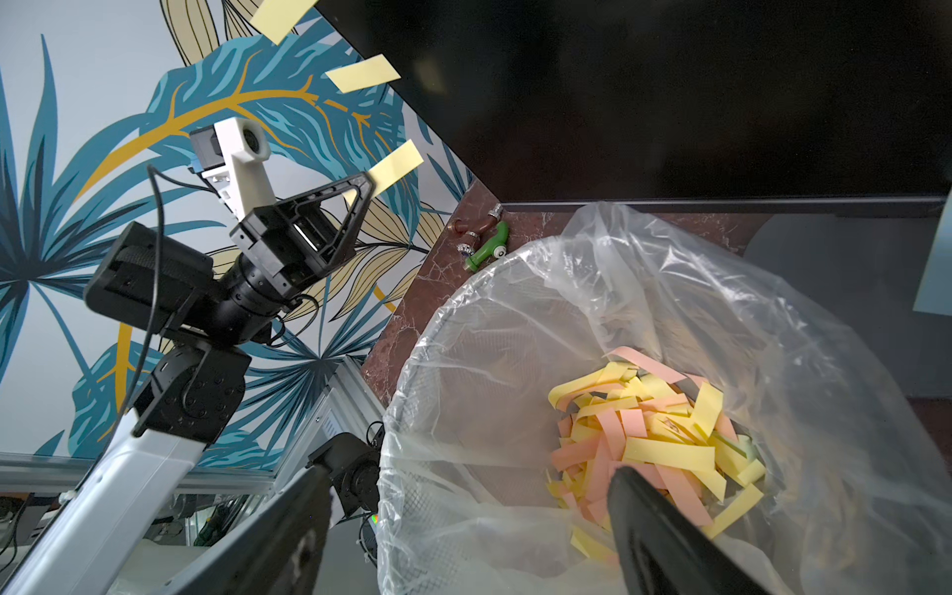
Distance from the claw tips to the strip near [649, 364] is estimated at 26.1cm.
In image space, the end effector points at the yellow sticky note near [362, 75] after moving up.
Only counting the approach direction, the yellow sticky note near [362, 75] is forward of the fingertip plane by 23.2cm.
The side offset from the fingertips to the yellow sticky note near [362, 75] works out to 8.3cm left.
